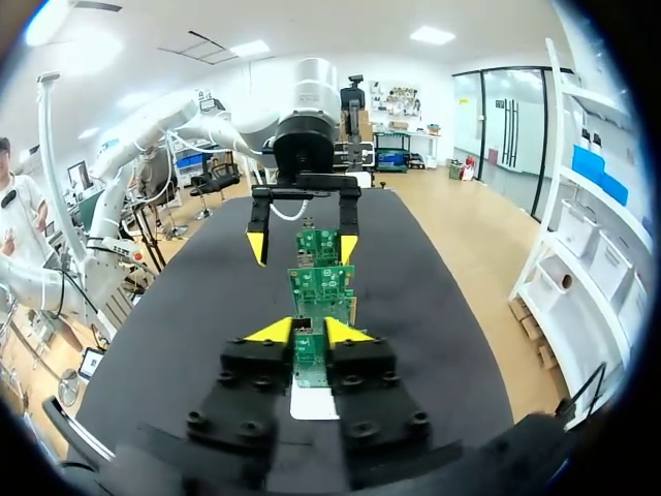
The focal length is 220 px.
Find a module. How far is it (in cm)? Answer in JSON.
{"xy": [322, 293], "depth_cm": 22.6}
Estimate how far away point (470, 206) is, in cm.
231.6
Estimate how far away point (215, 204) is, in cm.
303.2
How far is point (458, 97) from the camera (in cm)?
314.9
